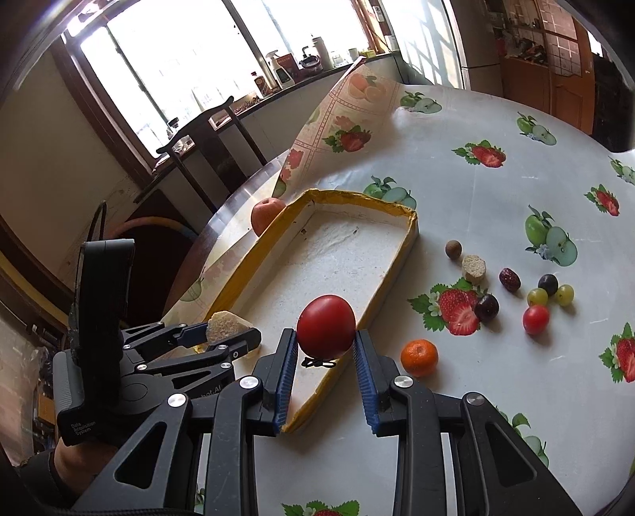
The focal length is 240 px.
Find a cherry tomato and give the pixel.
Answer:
(535,318)

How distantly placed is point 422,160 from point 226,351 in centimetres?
38.2

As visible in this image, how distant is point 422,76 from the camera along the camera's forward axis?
1.166 m

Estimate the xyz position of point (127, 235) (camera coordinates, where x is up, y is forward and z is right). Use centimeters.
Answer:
(20.2, 98.9, -105.0)

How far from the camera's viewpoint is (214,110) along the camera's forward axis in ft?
3.007

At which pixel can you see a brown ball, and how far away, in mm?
(453, 249), 260 mm

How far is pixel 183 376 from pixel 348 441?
166 mm

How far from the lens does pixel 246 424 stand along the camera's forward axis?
0.218 feet

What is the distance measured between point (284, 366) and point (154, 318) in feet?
5.483

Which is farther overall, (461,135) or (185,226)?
(185,226)

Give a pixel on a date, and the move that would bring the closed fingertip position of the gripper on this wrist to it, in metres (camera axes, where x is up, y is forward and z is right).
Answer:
(509, 279), offset (0.030, 0.084, 0.204)

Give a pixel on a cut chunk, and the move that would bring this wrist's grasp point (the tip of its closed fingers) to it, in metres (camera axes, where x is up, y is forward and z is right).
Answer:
[474,268], offset (0.042, 0.110, 0.168)

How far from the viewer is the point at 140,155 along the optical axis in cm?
90.4

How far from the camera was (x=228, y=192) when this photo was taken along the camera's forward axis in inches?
46.53

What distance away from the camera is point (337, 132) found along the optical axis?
43.9 cm

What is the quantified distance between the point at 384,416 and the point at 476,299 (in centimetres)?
22.5

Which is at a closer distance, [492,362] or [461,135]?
[492,362]

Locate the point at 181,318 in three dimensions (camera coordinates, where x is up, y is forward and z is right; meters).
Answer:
(-0.069, 0.322, -0.217)

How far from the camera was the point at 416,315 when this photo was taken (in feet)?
0.827

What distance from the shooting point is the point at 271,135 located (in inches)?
46.69

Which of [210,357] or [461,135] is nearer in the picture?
[210,357]

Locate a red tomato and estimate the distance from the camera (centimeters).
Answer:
(326, 326), 11.0 centimeters
